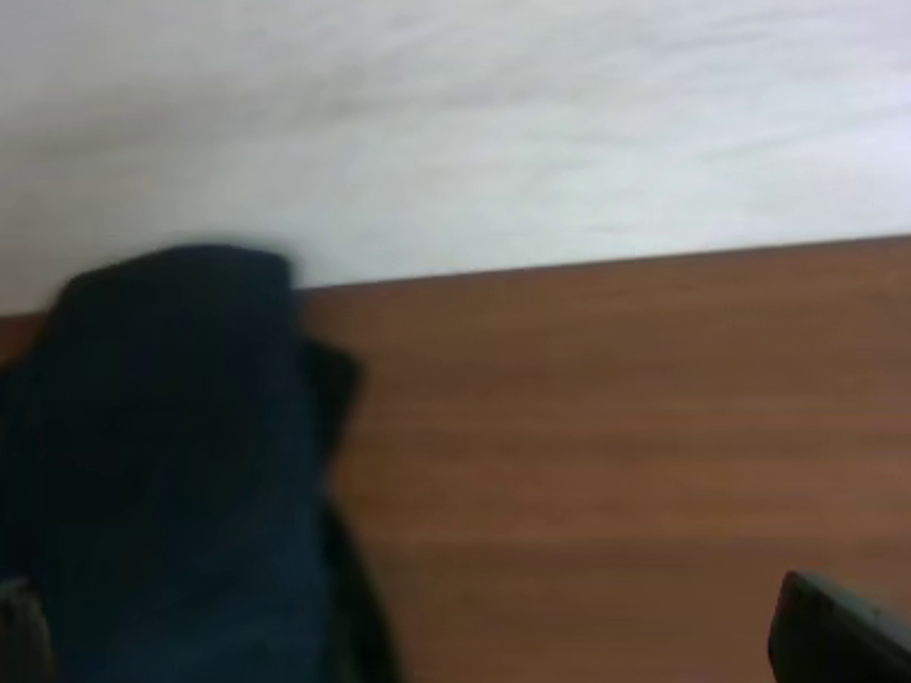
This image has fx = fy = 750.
Depth to the navy garment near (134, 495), please. Give it in mm. Format: JSON

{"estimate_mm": 325}

The gripper needs to line up with the navy garment; what side-to-side move does that take? Give it in mm. Format: JSON Count right as positive.

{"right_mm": -123}

